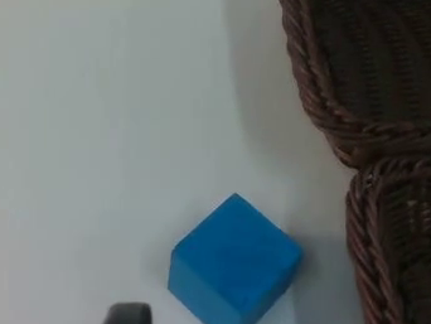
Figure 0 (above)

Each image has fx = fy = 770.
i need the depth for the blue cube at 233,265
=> 38.8 centimetres
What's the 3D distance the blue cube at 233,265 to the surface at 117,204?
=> 9.8 centimetres
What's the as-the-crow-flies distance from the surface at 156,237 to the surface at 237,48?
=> 15.6 centimetres
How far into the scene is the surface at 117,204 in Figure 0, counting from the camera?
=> 45.4 centimetres
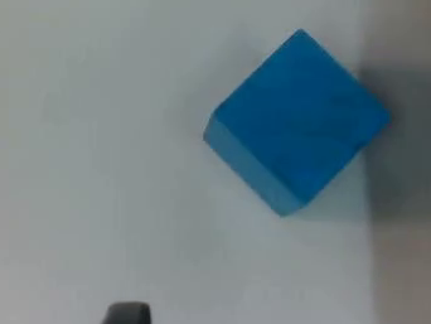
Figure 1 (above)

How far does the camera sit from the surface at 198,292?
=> 32.2 centimetres
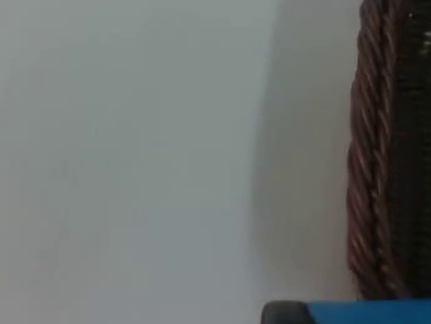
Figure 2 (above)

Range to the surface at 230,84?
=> 39.9 centimetres
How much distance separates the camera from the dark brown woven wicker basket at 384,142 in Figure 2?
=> 32.5 centimetres
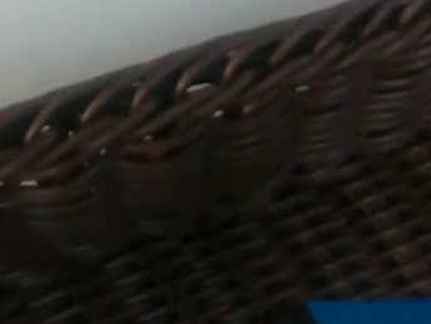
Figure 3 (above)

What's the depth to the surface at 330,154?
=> 22.6 centimetres
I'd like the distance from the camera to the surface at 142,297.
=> 21.1 centimetres
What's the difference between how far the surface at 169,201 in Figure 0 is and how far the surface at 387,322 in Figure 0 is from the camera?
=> 9.4 centimetres
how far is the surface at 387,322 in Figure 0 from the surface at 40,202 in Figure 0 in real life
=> 20.7 centimetres
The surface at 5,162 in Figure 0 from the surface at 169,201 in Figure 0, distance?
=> 10.2 centimetres
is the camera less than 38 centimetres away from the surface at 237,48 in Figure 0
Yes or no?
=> No
